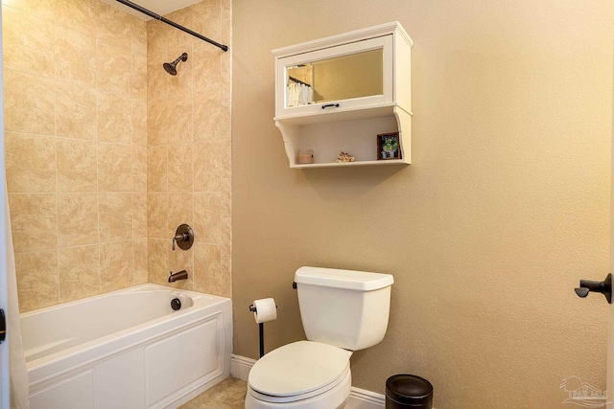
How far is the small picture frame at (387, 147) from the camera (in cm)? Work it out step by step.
Edge pixels: (389, 132), (389, 159)
Actual span ~ 13.8 cm
Span in pixels = 159 - 132 = 27 px
Focal length ~ 390 px
Depth = focal length * actual span / span in pixels = 390 * 13.8 / 27 = 199.3 cm
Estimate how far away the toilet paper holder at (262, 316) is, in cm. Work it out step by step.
Edge pixels: (253, 300), (264, 354)
Actual span ~ 30.5 cm
Span in pixels = sqrt((264 - 253)**2 + (354 - 300)**2) = 55 px
Depth = focal length * actual span / span in pixels = 390 * 30.5 / 55 = 216.3 cm
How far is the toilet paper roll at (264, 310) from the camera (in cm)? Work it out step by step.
Edge pixels: (263, 298), (267, 321)
Actual span ~ 13.1 cm
Span in pixels = sqrt((267 - 263)**2 + (321 - 298)**2) = 23 px
Depth = focal length * actual span / span in pixels = 390 * 13.1 / 23 = 222.1 cm
